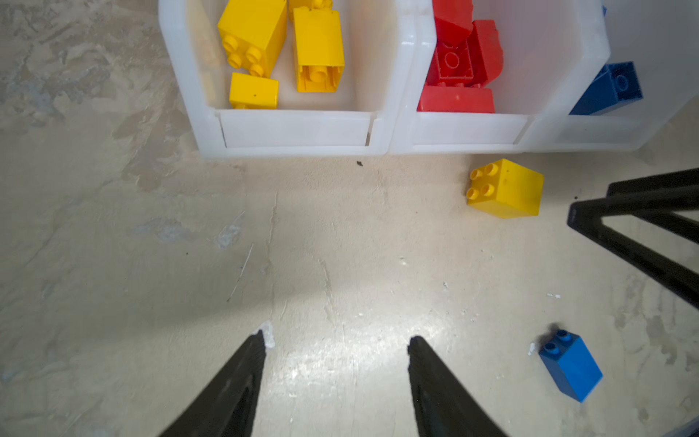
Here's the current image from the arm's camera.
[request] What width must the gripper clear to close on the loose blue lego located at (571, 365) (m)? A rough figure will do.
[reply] About 0.04 m, judging by the image.
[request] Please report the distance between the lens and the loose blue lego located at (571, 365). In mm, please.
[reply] 196 mm.
